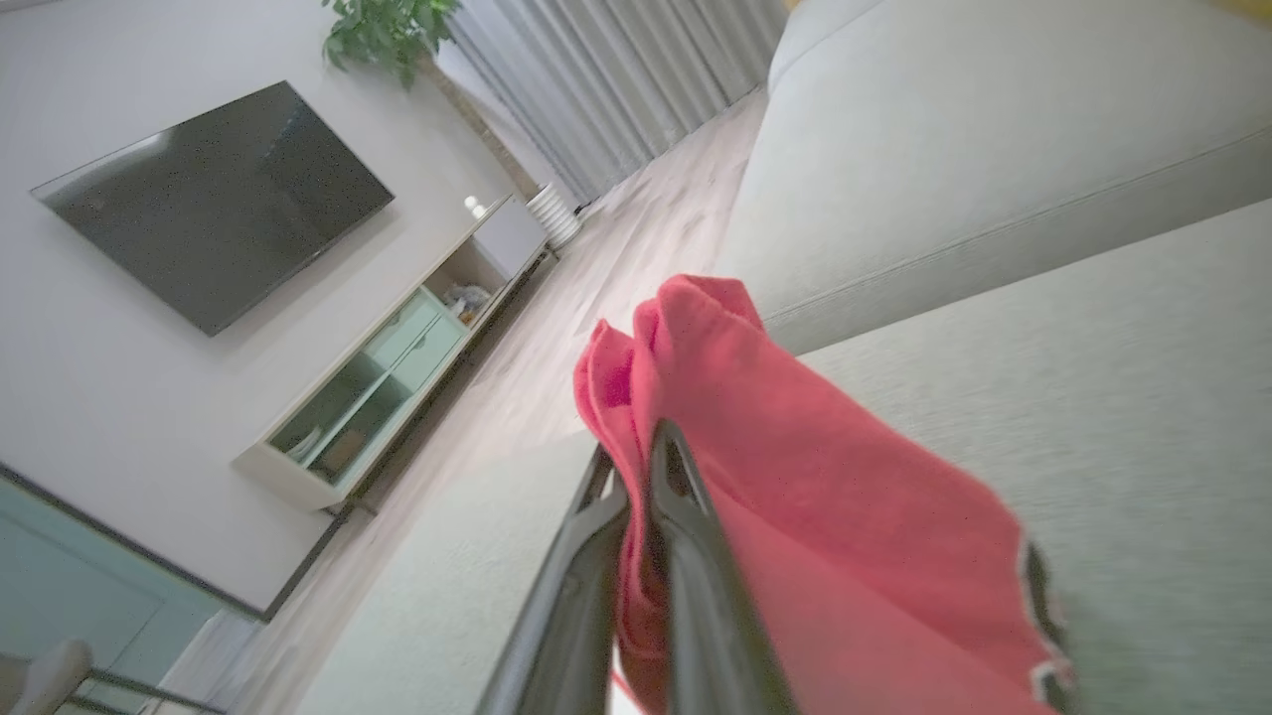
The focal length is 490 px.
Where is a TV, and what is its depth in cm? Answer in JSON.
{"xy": [218, 200], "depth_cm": 196.8}
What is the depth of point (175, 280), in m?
1.801
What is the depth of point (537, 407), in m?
1.654
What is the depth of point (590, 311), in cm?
200.7
